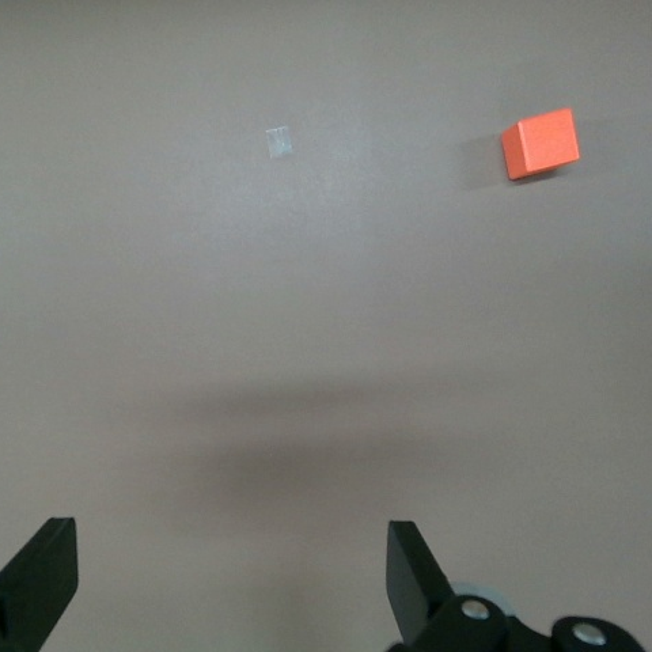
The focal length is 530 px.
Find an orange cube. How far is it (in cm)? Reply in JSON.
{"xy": [539, 143], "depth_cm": 49.6}
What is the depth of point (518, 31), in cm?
52.4
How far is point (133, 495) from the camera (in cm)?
62.0
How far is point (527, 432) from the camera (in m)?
0.573
